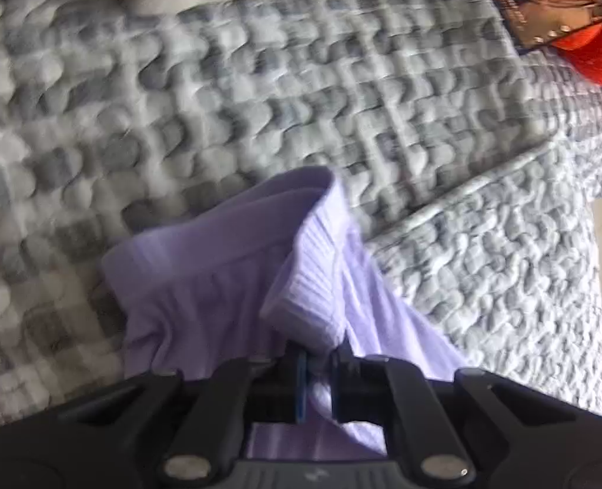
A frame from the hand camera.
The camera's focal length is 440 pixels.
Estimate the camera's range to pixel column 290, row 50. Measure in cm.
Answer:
22.4 cm or so.
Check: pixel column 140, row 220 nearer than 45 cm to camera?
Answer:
yes
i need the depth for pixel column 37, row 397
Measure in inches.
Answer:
It's about 5.9 in away.
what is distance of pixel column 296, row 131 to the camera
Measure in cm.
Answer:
It's roughly 22.3 cm from the lens.
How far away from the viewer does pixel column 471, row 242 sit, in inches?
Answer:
10.3 in or so.
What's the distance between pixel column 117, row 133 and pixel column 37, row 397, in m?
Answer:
0.119 m
